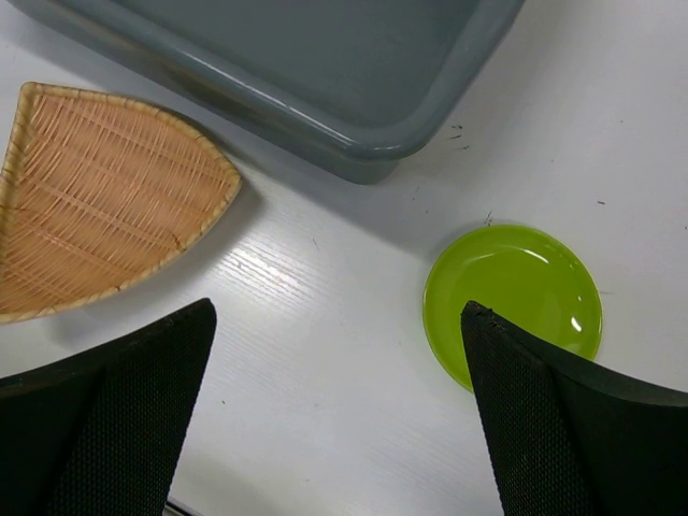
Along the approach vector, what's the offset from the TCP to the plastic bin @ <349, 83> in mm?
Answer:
314
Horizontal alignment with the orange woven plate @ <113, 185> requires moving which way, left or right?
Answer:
left
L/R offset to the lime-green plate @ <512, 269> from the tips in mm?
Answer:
143 right
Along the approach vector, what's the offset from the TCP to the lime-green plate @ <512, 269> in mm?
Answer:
147
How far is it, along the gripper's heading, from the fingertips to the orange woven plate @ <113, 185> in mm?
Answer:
219
